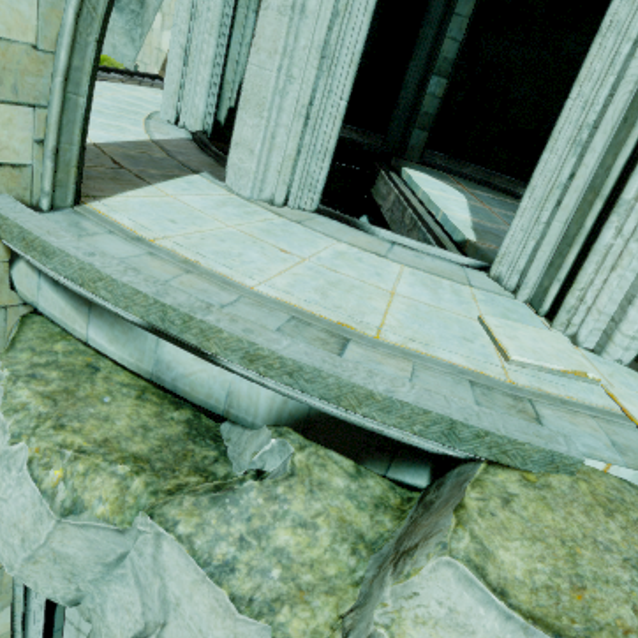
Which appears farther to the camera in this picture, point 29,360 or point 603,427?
point 29,360

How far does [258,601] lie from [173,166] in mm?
5493

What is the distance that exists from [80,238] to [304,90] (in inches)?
126

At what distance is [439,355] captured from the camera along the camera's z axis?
13.7 feet

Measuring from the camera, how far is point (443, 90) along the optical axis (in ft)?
44.7

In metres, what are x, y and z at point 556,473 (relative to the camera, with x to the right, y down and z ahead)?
(1.37, 0.90, 3.25)

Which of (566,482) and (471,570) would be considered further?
(566,482)

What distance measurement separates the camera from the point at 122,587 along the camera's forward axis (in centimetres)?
335

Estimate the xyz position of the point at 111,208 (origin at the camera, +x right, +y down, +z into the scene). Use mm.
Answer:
(-1822, -951, 4990)

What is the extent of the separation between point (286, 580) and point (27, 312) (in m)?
3.42

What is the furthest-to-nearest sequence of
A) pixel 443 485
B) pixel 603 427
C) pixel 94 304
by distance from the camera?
pixel 94 304
pixel 603 427
pixel 443 485

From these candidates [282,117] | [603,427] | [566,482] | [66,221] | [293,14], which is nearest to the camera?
[566,482]

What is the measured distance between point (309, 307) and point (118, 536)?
206 centimetres

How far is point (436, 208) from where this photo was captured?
9989 millimetres

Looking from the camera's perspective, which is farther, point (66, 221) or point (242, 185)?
point (242, 185)

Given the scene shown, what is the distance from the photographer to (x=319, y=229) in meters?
6.27

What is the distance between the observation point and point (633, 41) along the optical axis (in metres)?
5.23

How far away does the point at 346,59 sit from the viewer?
618 centimetres

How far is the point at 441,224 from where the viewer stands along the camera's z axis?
9.50 m

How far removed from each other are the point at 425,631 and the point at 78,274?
2.97 m

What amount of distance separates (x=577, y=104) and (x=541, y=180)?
2.41 feet

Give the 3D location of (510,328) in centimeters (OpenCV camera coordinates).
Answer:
(165, 10, 491)

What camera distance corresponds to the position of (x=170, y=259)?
14.3ft
